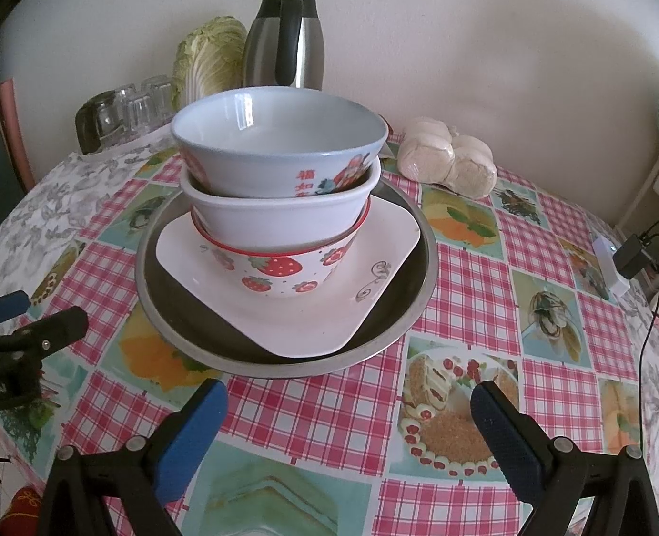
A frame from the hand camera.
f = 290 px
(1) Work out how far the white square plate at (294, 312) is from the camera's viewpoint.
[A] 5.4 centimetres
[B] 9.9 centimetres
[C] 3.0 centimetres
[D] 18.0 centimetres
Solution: D
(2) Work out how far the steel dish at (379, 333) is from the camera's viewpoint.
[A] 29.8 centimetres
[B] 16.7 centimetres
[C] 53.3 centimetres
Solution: B
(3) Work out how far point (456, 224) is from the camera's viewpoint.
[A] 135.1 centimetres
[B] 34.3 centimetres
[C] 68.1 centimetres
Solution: B
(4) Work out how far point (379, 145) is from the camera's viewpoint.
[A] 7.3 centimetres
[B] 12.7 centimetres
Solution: B
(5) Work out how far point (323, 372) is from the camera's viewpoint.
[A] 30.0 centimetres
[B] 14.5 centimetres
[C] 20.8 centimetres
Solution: B
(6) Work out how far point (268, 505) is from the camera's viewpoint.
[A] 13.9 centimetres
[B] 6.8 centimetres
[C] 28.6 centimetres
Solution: A
